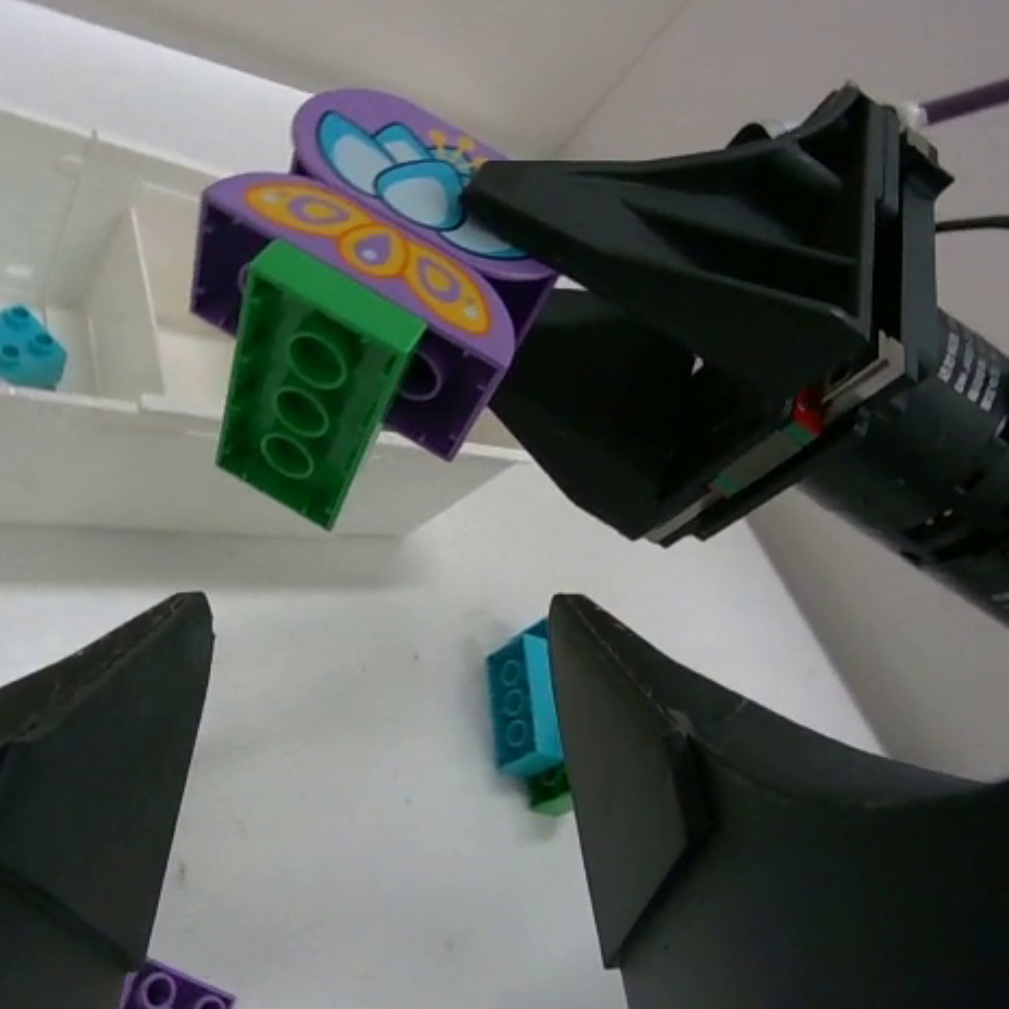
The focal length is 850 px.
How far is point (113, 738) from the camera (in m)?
0.102
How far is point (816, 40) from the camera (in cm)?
69.0
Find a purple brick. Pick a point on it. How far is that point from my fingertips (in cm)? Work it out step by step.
Where the fingertips would meet: at (389, 612), depth ~ 14.9 cm
Purple brick: at (372, 144), depth ~ 17.1 cm
Ahead = object depth - fingertip depth = 17.1 - 14.9 = 2.2 cm
Right of the fingertips ~ -0.4 cm
Down from the fingertips ~ -9.2 cm
Straight-line distance = sqrt(ahead**2 + right**2 + down**2) = sqrt(2.2**2 + (-0.4)**2 + (-9.2)**2) = 9.5 cm
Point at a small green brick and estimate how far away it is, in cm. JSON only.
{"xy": [552, 799], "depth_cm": 40.6}
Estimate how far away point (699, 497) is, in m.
0.205
